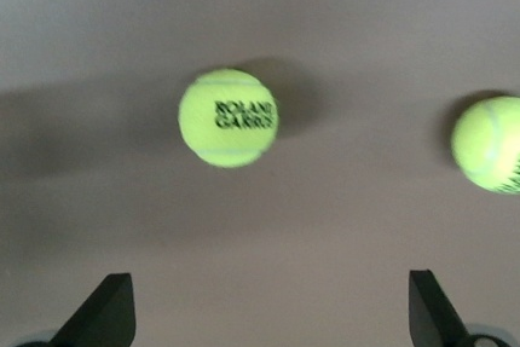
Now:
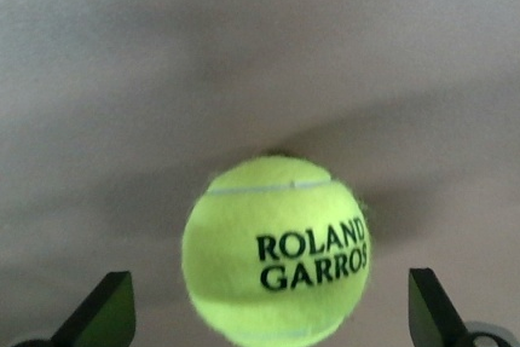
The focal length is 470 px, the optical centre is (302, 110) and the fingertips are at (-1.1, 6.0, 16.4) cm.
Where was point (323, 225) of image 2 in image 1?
[248, 100]
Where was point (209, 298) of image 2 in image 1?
[190, 131]
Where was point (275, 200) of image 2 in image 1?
[226, 87]
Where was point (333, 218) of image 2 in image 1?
[253, 99]
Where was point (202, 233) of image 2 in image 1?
[189, 101]
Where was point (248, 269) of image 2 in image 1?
[210, 117]
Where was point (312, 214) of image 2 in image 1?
[243, 95]
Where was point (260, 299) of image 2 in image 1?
[215, 132]
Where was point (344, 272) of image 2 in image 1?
[257, 125]
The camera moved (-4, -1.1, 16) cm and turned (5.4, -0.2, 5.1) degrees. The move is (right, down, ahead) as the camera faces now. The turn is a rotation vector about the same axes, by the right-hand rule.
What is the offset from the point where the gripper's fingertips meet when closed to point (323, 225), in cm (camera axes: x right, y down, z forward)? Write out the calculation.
Same point in image 1: (248, 100)
Lens distortion: small
Without the rotation = (248, 100) rotated by (-5.4, 0.2, -5.1) degrees = (251, 149)
Parallax in y = 149 - 225 = -76 px
Pixels from centre = 149 - 110 = 39 px
Depth = (focal length * move down - pixels from centre * move ahead) / parallax = (470 * (-1.1) - 39 * 16) / (-76) = (-517 - 624) / (-76) = -1141 / (-76) = 15.0 cm
Right of the camera = (x - centre x) * depth / focal length = (323 - 302) * 15.0 / 470 = 0.7 cm
Down from the camera = (y - centre y) * depth / focal length = (225 - 110) * 15.0 / 470 = 3.7 cm
Offset = (right, down, depth) - fingertips = (0.7, 3.7, 15.0) - (-1.1, 6.0, 16.4) = (1.8, -2.3, -1.4) cm
Between the fingers? no
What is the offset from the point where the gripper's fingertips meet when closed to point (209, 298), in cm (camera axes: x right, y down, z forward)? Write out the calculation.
Same point in image 1: (190, 131)
Lens distortion: small
Without the rotation = (190, 131) rotated by (-5.4, 0.2, -5.1) degrees = (195, 186)
Parallax in y = 186 - 298 = -112 px
Pixels from centre = 186 - 110 = 76 px
Depth = (focal length * move down - pixels from centre * move ahead) / parallax = (470 * (-1.1) - 76 * 16) / (-112) = (-517 - 1216) / (-112) = -1733 / (-112) = 15.5 cm
Right of the camera = (x - centre x) * depth / focal length = (209 - 302) * 15.5 / 470 = -3.1 cm
Down from the camera = (y - centre y) * depth / focal length = (298 - 110) * 15.5 / 470 = 6.2 cm
Offset = (right, down, depth) - fingertips = (-3.1, 6.2, 15.5) - (-1.1, 6.0, 16.4) = (-2.0, 0.2, -0.9) cm
Between the fingers? maybe
